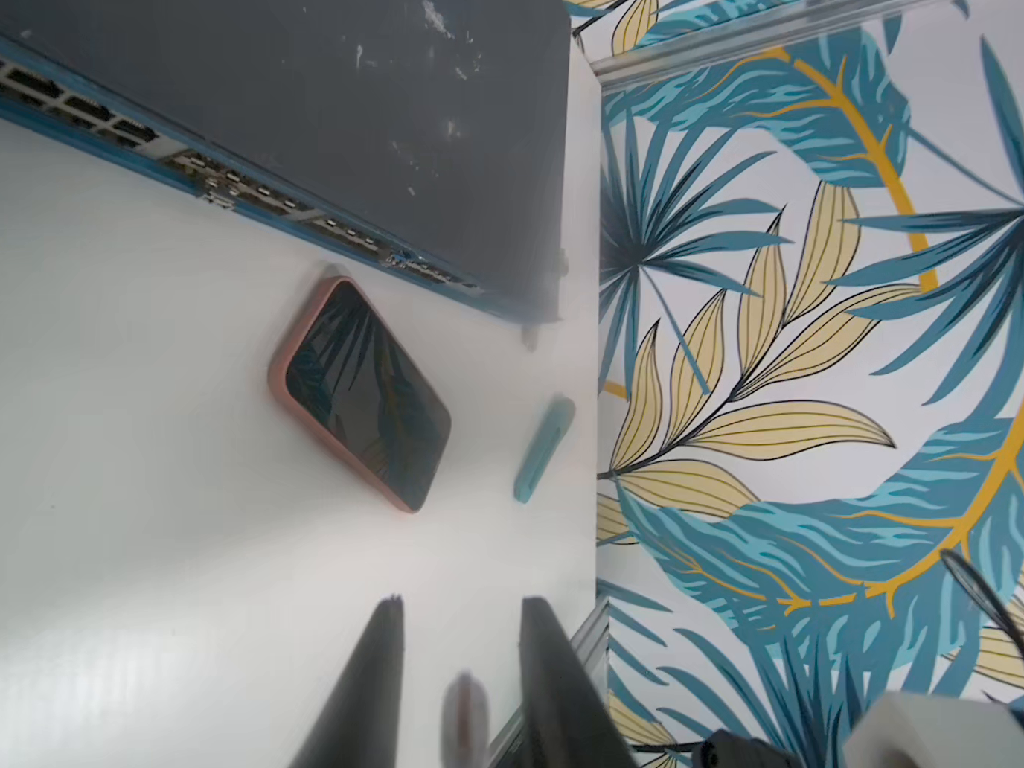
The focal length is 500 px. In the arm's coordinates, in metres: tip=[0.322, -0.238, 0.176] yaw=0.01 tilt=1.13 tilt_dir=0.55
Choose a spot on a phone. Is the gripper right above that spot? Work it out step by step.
Phone: pixel (344, 376)
Where the gripper would land: (60, 496)
Offset right in the picture ≈ 0.124 m
Offset up in the picture ≈ 0.032 m
Picture right, in the arm's axes = (cos(yaw), sin(yaw)) = (cos(0.01), sin(0.01)) = (1.000, 0.010)
Picture up, in the arm's axes = (-sin(yaw), cos(yaw)) = (-0.010, 1.000)
Move = offset right × picture right + offset up × picture up = 0.124 × (1.000, 0.010) + 0.032 × (-0.010, 1.000) = (0.124, 0.033) m
New position = tip + move = (0.322, -0.238) + (0.124, 0.033) = (0.446, -0.205) m
Length of the move = √(0.124² + 0.033²) = 0.128 m
Lined up (within 0.02 m)? 0.128 ≥ 0.02, so no
